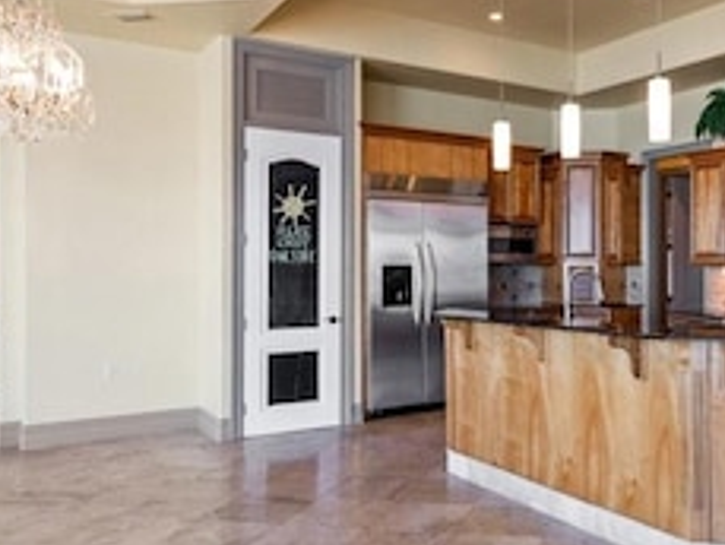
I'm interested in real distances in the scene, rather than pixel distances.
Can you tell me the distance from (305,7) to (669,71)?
10.2 ft

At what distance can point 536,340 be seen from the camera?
13.7ft

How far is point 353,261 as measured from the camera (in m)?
6.53

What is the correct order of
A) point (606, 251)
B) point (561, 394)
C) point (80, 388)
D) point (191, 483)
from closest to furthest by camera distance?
point (561, 394) → point (191, 483) → point (80, 388) → point (606, 251)

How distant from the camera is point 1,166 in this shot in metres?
6.48

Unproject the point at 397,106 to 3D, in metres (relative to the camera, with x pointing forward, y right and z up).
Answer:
(7.64, 0.44, 1.62)

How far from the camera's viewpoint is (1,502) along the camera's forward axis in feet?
16.4

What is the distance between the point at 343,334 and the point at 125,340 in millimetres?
1594

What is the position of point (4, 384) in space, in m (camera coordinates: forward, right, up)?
(6.54, -2.43, -0.79)

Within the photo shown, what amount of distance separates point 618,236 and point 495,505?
163 inches

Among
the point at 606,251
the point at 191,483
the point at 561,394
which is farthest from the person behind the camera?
the point at 606,251

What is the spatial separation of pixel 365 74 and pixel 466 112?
4.09 ft

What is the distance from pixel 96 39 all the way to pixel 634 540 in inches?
203

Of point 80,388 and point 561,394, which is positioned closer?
point 561,394

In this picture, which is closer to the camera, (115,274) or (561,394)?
(561,394)

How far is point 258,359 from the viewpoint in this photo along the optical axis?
6286 mm

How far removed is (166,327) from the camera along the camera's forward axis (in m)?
6.65

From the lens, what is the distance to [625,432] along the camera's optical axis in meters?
3.54

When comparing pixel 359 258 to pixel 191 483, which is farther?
pixel 359 258

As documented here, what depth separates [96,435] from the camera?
21.0 feet

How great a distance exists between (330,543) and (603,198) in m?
4.93

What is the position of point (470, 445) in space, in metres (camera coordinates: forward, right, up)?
(4.78, 0.72, -1.04)

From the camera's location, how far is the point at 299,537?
4.01m
